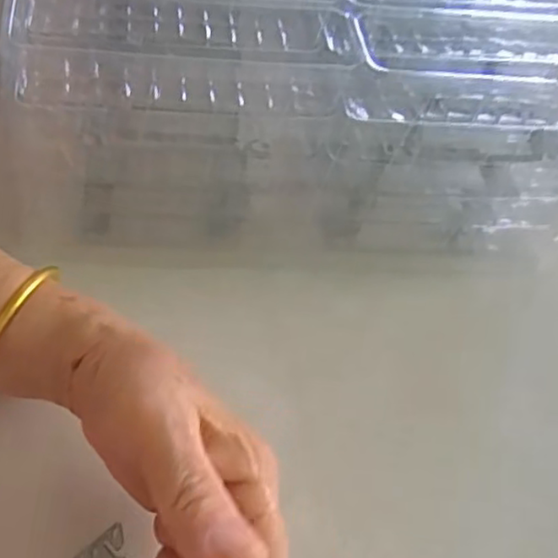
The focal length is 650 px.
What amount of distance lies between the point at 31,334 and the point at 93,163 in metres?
0.10

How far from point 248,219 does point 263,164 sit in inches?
1.78

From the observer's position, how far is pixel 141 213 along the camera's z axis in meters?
0.38

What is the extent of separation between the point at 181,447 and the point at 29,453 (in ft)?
0.46

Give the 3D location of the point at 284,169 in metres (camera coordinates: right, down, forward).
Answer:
(0.001, -0.060, 0.362)

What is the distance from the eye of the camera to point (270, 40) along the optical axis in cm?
36.5

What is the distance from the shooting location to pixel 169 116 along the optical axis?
1.030 ft

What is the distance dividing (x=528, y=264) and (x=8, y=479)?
0.34 metres

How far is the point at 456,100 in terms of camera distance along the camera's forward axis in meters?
0.36

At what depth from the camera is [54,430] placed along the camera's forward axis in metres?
0.33

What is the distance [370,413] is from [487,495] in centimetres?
7.2

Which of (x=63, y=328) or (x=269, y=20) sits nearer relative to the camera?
(x=63, y=328)

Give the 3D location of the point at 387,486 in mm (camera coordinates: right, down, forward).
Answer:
(54, 110, 366)

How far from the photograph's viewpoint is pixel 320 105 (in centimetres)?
33.4

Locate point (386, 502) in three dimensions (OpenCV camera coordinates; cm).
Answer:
(5.3, 11.7, 36.2)

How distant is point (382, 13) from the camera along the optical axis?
0.38 meters

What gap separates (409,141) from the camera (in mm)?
357

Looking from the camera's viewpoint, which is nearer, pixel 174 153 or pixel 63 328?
pixel 63 328

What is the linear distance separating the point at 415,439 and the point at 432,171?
149 millimetres

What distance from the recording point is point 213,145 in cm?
34.2
